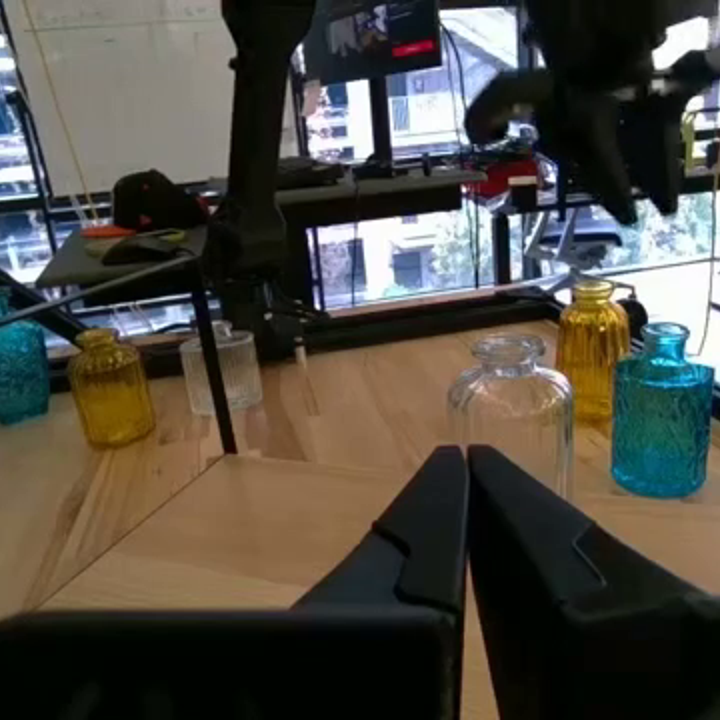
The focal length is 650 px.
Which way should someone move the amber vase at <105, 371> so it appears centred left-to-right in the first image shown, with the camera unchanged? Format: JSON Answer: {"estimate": "right"}
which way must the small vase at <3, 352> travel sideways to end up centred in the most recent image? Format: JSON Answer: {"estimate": "right"}
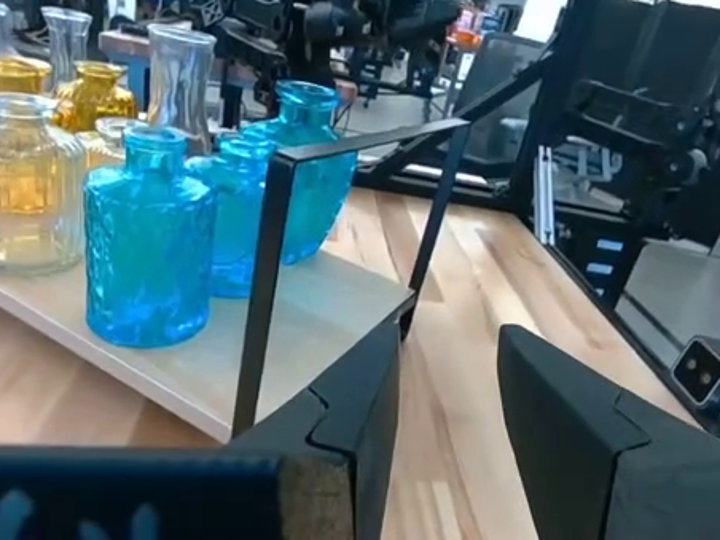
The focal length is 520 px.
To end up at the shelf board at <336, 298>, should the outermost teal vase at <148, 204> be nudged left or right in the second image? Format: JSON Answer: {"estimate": "right"}
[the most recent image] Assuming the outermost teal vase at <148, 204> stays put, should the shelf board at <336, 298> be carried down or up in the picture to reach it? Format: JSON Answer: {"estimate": "up"}
